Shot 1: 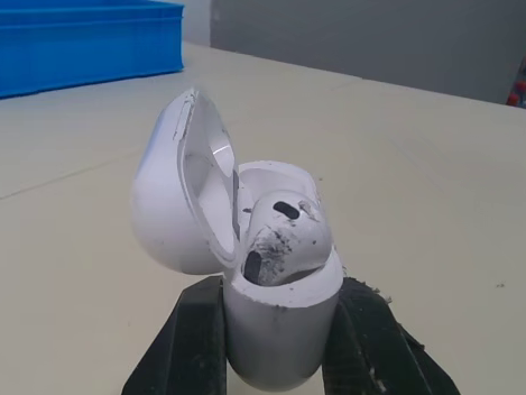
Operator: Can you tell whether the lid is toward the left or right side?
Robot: left
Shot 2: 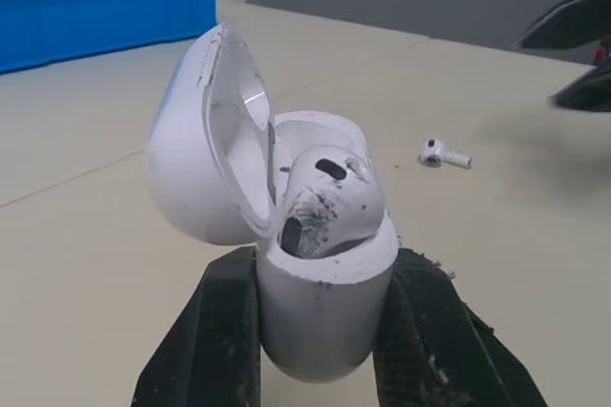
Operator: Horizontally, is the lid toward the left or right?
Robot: left
